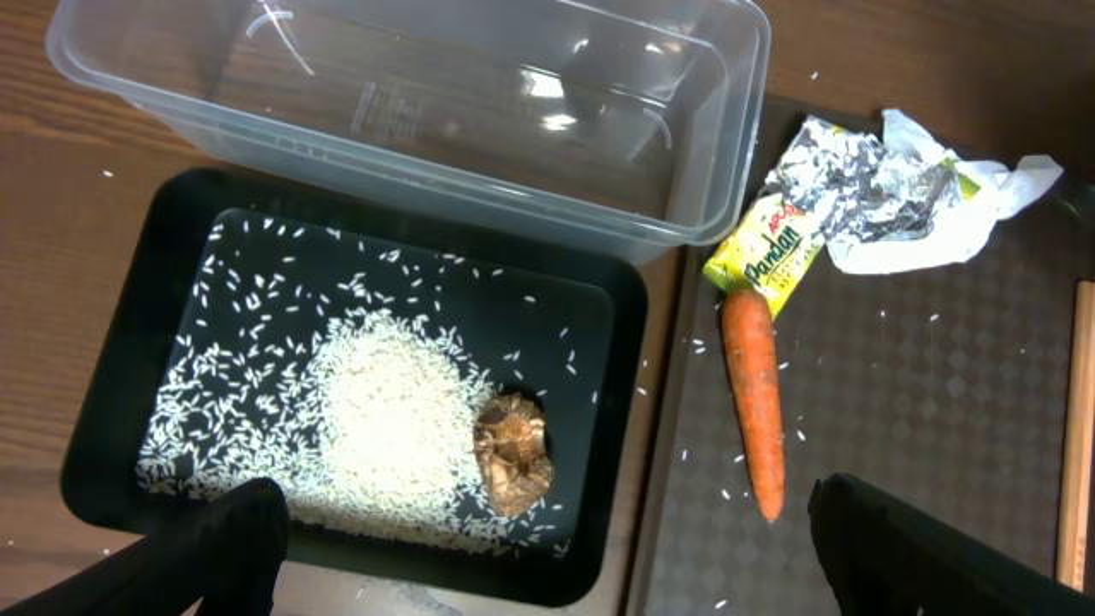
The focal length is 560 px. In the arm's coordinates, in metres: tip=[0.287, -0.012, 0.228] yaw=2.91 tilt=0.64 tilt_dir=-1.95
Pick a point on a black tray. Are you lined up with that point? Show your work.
Black tray: pixel (587, 288)
Spot straight below the gripper: (505, 436)
Gap right in the picture ≈ 0.048 m
Gap up in the picture ≈ 0.088 m
Picture right, in the arm's axes = (cos(yaw), sin(yaw)) = (cos(2.91), sin(2.91)) = (-0.973, 0.230)
Picture up, in the arm's axes = (-sin(yaw), cos(yaw)) = (-0.230, -0.973)
Move = gap right · picture right + gap up · picture up = 0.048 · (-0.973, 0.230) + 0.088 · (-0.230, -0.973) = (-0.067, -0.075) m
Goal = tip + move = (0.287, -0.012) + (-0.067, -0.075) = (0.220, -0.087) m
Length of the move = √((-0.067)² + (-0.075)²) = 0.101 m
Lined up (within 0.02 m)? 0.101 ≥ 0.02, so no
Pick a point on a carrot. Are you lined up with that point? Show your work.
Carrot: pixel (746, 317)
Spot straight below the gripper: (505, 436)
Gap right in the picture ≈ 0.137 m
Gap up in the picture ≈ 0.068 m
Picture right, in the arm's axes = (cos(yaw), sin(yaw)) = (cos(2.91), sin(2.91)) = (-0.973, 0.230)
Picture up, in the arm's axes = (-sin(yaw), cos(yaw)) = (-0.230, -0.973)
Move = gap right · picture right + gap up · picture up = 0.137 · (-0.973, 0.230) + 0.068 · (-0.230, -0.973) = (-0.149, -0.035) m
Goal = tip + move = (0.287, -0.012) + (-0.149, -0.035) = (0.138, -0.047) m
Length of the move = √((-0.149)² + (-0.035)²) = 0.153 m
Lined up (within 0.02 m)? 0.153 ≥ 0.02, so no
